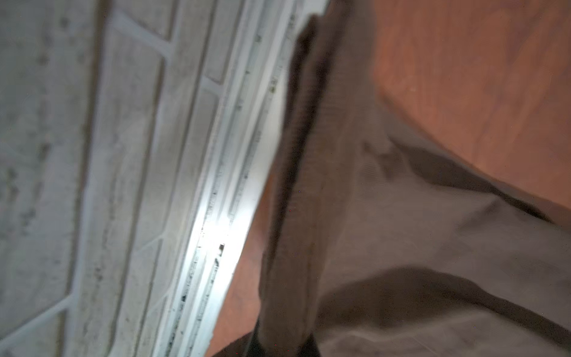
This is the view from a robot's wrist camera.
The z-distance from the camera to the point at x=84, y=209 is 12cm.
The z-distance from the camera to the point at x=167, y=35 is 13cm.
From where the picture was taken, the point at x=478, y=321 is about 18cm away.
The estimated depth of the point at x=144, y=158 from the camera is 15cm.
